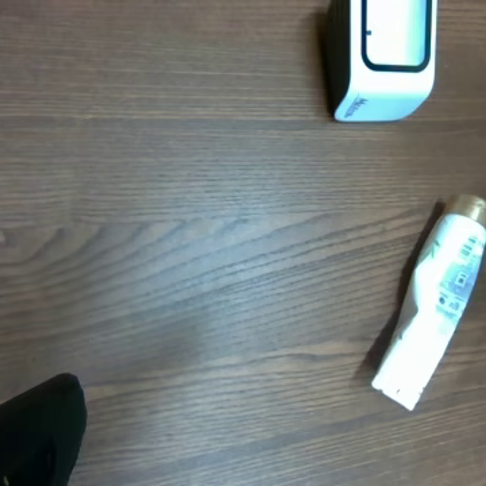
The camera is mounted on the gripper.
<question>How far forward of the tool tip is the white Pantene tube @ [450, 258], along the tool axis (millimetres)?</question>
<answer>299</answer>
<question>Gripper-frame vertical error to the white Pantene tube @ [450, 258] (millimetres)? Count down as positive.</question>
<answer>124</answer>
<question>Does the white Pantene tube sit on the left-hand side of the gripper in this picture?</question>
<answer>No.</answer>
